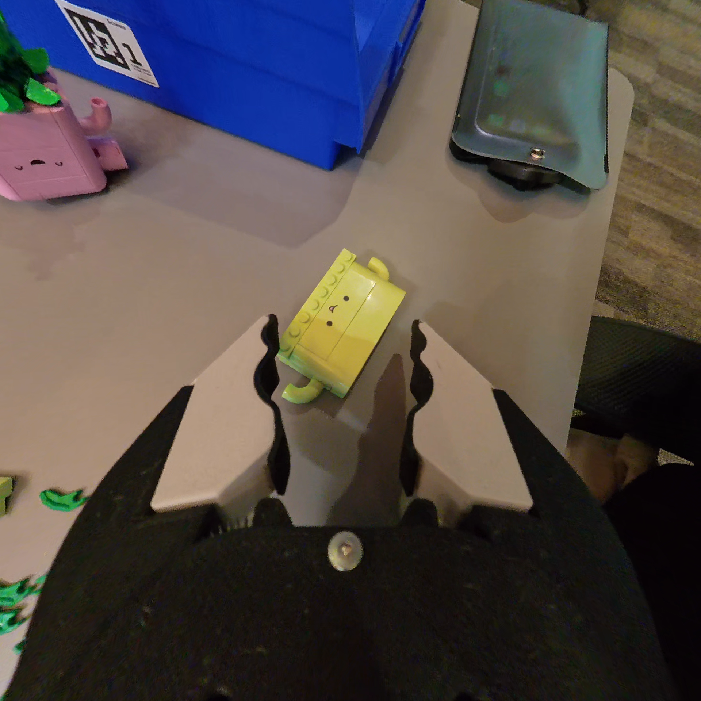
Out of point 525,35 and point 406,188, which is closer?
point 406,188

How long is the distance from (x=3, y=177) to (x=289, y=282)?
14.3 centimetres

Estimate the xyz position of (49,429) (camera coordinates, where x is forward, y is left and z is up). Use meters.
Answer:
(0.141, 0.144, -0.038)

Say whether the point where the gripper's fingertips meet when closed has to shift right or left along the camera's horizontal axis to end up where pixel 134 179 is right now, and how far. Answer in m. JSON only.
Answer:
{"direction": "left", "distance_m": 0.132}

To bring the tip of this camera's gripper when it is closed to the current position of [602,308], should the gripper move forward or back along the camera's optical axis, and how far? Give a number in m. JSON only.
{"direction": "forward", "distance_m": 0.847}

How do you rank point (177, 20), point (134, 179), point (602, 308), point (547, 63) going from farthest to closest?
1. point (602, 308)
2. point (547, 63)
3. point (134, 179)
4. point (177, 20)

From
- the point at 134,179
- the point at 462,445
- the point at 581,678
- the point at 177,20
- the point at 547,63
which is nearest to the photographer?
the point at 581,678

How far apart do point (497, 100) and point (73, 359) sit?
0.321 m

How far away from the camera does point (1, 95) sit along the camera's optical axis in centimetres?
11.7

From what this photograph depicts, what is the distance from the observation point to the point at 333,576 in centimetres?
4.7

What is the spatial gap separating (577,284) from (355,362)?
0.169 m

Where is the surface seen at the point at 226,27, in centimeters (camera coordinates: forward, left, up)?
(13.3, 5.6, 14.6)

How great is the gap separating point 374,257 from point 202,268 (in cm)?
10.0

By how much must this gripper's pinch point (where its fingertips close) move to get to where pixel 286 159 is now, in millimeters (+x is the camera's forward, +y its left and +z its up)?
(44, 43, 113)

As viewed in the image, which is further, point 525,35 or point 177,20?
point 525,35

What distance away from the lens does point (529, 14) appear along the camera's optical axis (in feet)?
0.821

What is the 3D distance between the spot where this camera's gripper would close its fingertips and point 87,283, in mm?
146

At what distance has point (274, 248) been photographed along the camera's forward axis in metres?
0.180

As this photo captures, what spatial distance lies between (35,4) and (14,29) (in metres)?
0.039

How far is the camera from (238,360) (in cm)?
10.1

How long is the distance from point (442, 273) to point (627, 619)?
0.171 metres

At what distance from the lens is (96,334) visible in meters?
0.155

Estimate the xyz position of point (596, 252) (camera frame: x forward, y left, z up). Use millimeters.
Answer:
(207, -173, 69)

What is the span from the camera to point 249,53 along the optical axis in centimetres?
14.0

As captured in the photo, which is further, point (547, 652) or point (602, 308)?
point (602, 308)

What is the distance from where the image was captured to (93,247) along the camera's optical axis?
166mm

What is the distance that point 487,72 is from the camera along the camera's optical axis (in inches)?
8.94
